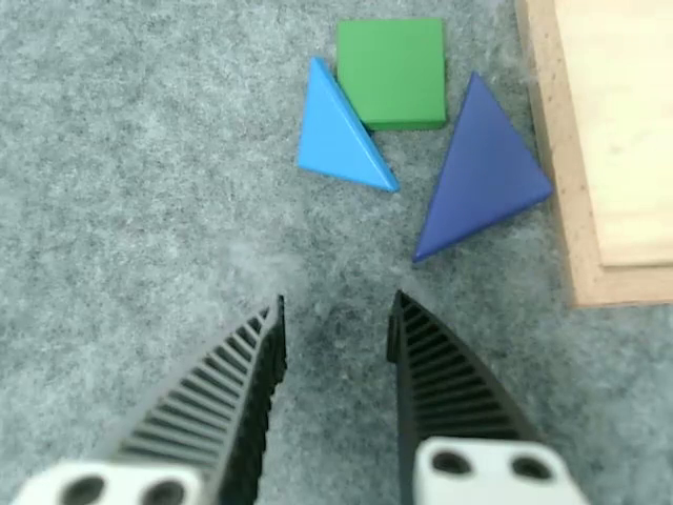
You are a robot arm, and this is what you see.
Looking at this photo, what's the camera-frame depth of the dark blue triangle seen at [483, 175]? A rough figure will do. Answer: Estimated at 15 centimetres.
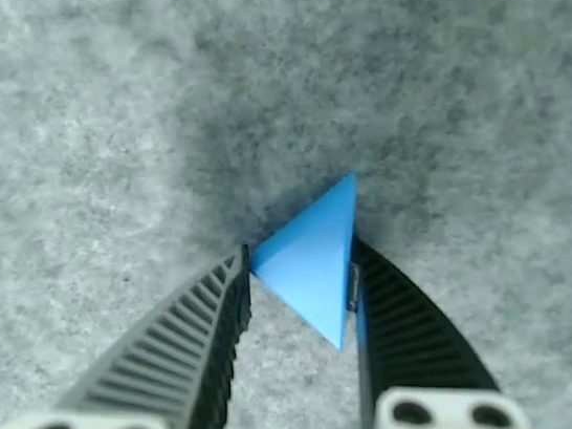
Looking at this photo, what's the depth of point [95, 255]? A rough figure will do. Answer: Estimated at 13 centimetres.
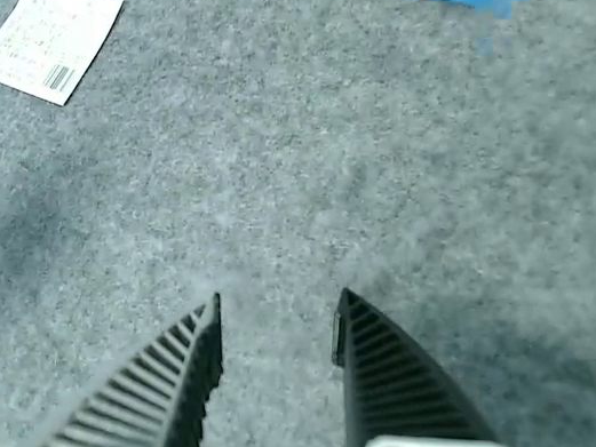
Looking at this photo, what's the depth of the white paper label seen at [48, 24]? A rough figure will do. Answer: Estimated at 28 centimetres.
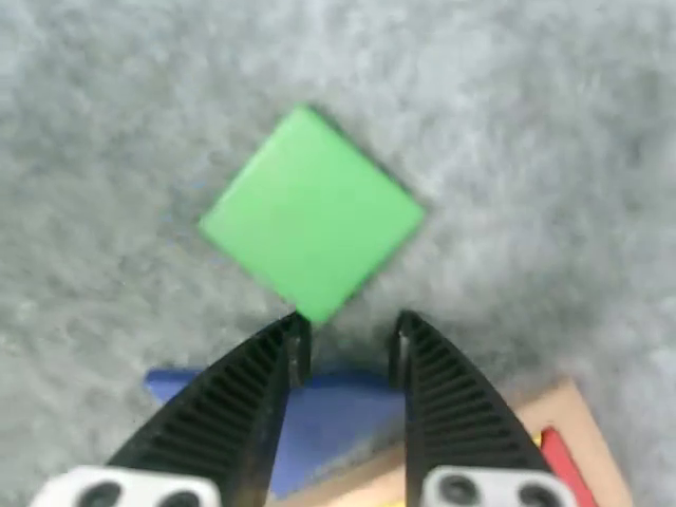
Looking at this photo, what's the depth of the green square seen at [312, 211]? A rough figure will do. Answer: Estimated at 10 centimetres.
